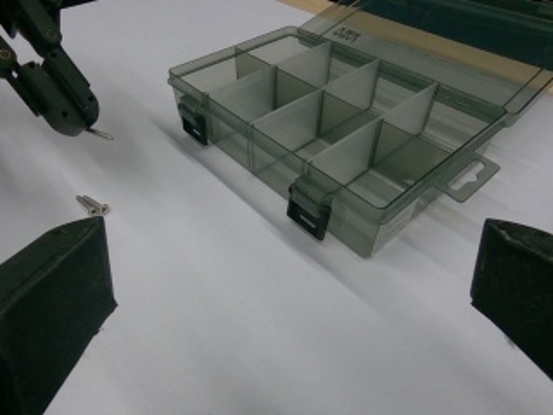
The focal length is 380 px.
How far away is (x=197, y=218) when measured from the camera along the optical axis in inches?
8.99

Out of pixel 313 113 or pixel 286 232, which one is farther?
pixel 313 113

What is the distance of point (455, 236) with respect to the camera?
221mm

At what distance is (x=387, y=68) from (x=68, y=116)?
21.9 centimetres

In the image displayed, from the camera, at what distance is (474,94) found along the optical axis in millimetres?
337

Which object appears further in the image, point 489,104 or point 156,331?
point 489,104

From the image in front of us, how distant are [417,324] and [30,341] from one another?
16.9 cm

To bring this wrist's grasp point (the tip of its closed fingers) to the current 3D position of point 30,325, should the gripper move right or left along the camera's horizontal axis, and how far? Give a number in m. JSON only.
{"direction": "left", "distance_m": 0.041}

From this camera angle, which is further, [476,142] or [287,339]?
[476,142]

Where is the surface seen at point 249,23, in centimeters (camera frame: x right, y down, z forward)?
(-3.2, -21.9, 44.4)

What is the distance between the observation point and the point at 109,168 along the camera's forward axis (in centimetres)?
26.0

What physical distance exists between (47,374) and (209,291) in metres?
0.134

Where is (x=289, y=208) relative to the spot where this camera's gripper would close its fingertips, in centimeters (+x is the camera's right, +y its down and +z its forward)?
(0.4, -0.6, 10.6)

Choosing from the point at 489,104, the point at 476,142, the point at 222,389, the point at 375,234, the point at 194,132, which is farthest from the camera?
the point at 194,132

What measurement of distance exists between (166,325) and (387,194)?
152mm

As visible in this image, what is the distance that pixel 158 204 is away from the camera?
23.7 cm

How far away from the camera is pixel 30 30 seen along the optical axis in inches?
7.55

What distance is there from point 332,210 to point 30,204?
19.3 cm

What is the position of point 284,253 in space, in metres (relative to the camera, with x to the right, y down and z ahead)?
(0.004, 0.026, 0.211)

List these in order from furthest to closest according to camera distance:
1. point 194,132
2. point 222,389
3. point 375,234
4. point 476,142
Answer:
point 194,132, point 476,142, point 375,234, point 222,389

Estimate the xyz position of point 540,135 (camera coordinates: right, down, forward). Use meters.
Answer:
(0.197, -0.054, 0.288)

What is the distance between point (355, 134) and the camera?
220 mm

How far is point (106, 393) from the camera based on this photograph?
158 mm

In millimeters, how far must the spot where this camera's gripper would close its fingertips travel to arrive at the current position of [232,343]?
88

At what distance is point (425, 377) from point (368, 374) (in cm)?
2.4

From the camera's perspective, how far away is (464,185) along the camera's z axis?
0.202 meters

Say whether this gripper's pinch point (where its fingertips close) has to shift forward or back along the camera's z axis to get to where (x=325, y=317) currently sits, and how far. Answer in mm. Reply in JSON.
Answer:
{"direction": "forward", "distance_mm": 72}
